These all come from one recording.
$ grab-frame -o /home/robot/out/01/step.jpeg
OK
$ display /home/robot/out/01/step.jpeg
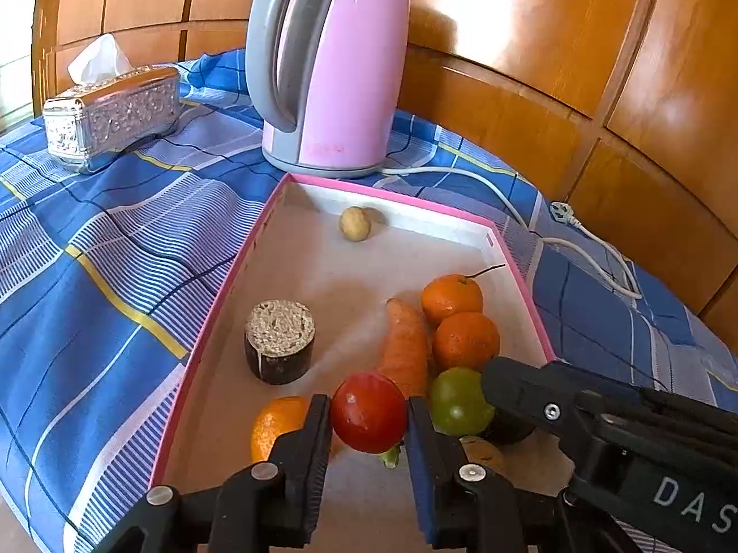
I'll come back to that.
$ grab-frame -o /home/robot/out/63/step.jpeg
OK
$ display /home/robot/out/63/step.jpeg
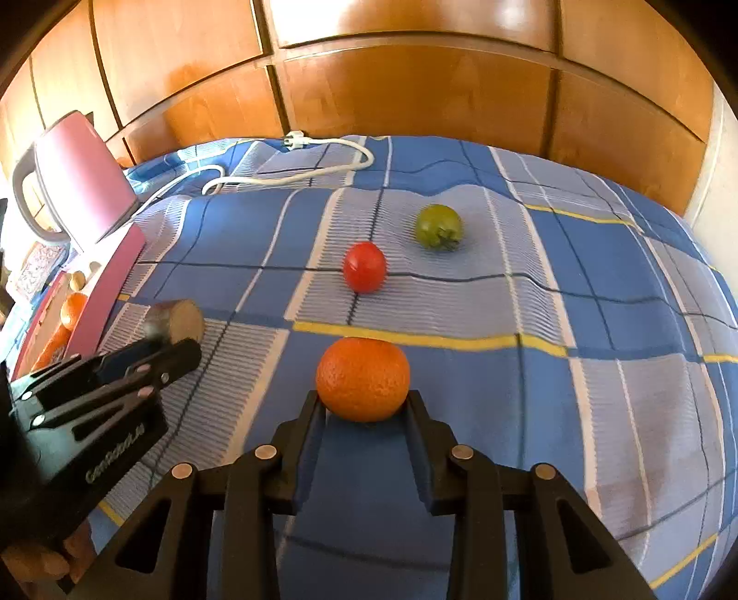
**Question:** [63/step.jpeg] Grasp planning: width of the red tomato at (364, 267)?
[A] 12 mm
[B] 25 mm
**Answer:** B

